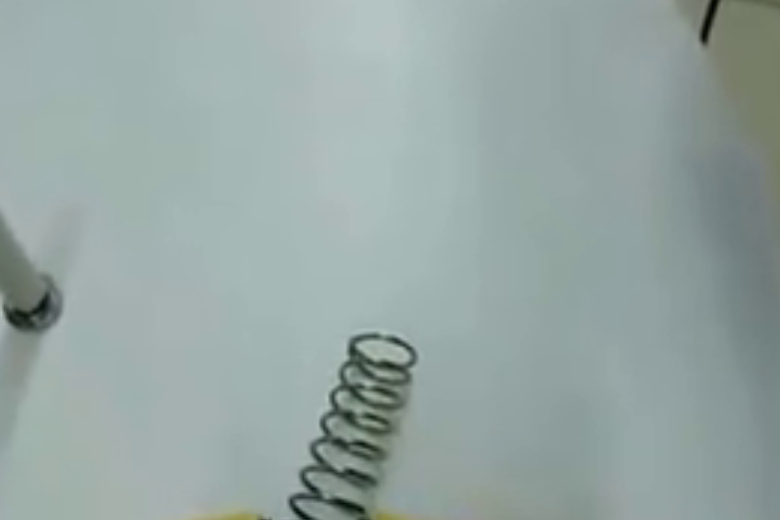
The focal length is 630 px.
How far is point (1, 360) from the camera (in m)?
0.147
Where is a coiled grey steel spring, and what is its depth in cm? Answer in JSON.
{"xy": [330, 503], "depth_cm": 12.6}
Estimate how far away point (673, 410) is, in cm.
13.4
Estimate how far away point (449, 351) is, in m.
0.147
